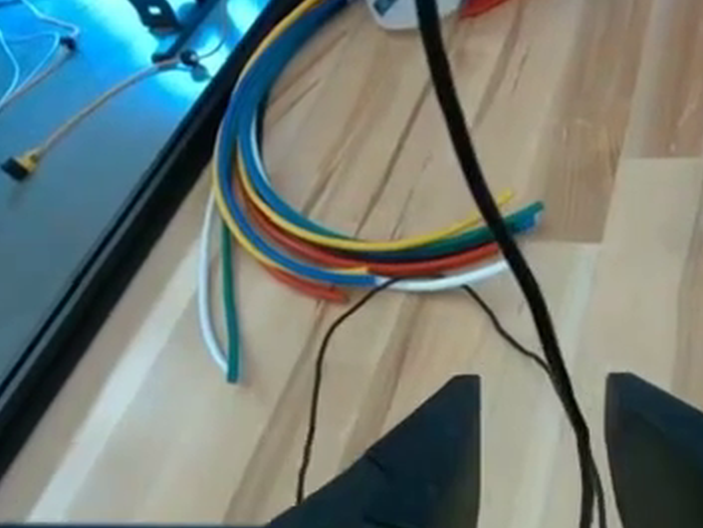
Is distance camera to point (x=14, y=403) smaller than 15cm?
no

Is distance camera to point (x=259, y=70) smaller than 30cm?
no

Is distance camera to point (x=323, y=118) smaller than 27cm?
no

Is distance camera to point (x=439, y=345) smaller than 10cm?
no

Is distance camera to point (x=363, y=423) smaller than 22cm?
no

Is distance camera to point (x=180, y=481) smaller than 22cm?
no

